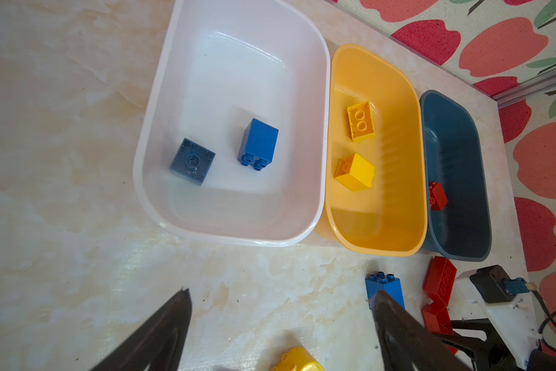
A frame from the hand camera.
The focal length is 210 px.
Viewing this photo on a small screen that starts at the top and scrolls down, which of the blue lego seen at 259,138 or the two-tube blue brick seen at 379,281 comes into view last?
the two-tube blue brick
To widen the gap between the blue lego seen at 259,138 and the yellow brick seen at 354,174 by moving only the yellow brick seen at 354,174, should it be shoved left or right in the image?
right
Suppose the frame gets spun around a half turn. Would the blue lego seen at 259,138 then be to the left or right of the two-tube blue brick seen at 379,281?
right
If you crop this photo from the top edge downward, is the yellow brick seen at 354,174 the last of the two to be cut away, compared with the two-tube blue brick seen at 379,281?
no
